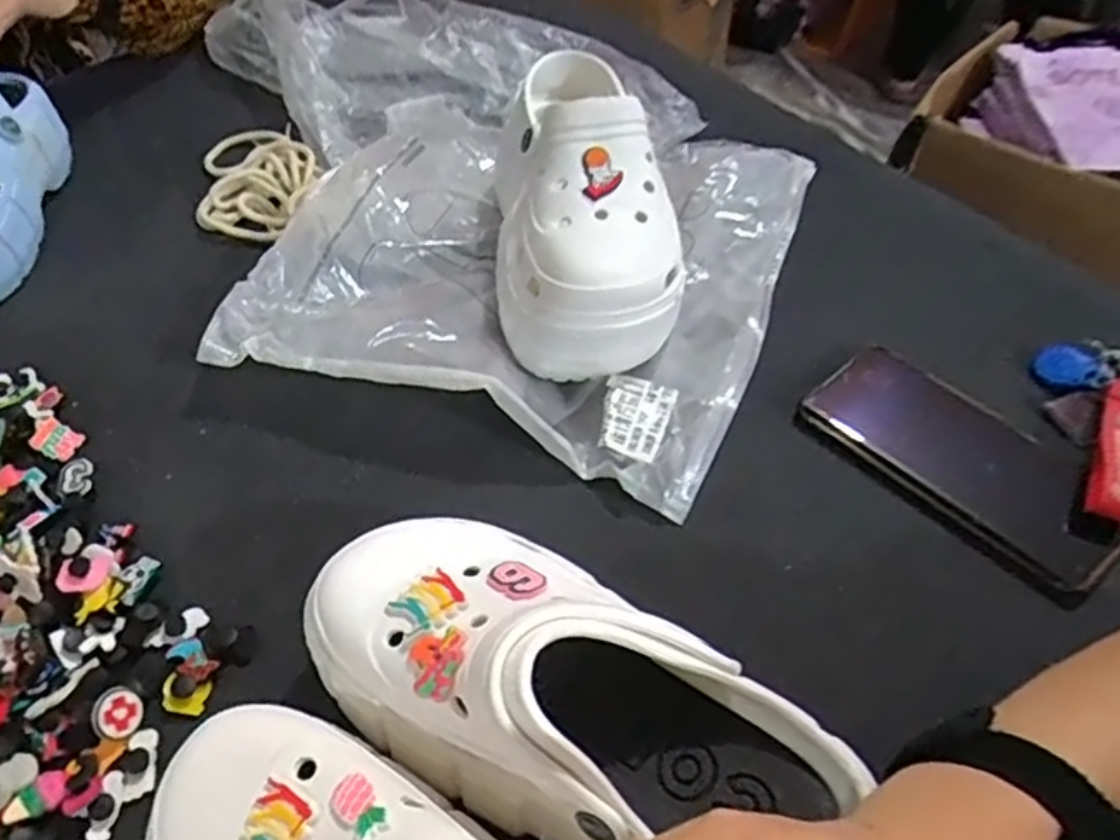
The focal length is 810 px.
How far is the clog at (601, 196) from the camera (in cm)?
51.1
